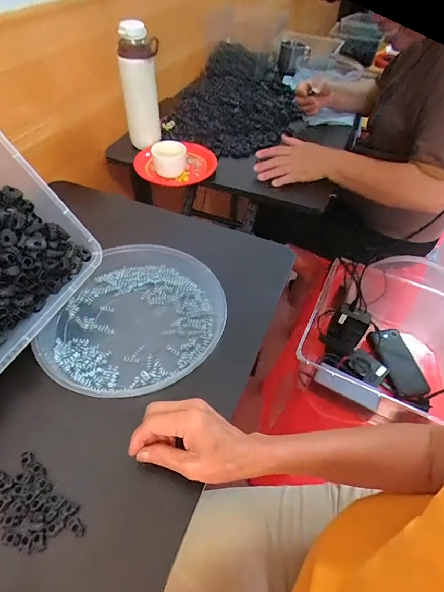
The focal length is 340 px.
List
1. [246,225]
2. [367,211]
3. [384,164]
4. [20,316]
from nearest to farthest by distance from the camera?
[20,316]
[384,164]
[367,211]
[246,225]

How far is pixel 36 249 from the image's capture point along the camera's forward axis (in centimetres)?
40.5

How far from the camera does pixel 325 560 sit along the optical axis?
0.364 metres

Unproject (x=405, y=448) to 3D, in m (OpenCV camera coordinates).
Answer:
(0.191, 0.159, 0.356)

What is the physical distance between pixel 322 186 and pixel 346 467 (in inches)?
22.08

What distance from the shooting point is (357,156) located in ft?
2.235

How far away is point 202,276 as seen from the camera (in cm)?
49.3

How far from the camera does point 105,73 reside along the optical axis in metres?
0.656

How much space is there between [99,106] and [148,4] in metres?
0.287

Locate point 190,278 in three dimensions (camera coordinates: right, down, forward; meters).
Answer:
(-0.046, -0.026, 0.510)

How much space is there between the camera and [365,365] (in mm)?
715

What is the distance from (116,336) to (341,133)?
84.3 centimetres

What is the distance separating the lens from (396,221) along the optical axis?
0.842m

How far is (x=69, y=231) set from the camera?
1.436 feet

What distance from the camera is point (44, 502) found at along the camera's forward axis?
1.057ft

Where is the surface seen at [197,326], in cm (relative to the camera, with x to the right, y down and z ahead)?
(-3.3, 4.1, 45.9)

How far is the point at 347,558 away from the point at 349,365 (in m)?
0.412

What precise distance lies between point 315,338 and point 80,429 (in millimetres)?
540

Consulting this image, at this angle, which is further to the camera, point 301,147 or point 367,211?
point 367,211

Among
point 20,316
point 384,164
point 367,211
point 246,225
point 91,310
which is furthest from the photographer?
point 246,225

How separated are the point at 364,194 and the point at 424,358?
41.7cm

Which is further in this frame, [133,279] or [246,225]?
[246,225]

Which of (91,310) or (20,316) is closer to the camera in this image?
(20,316)
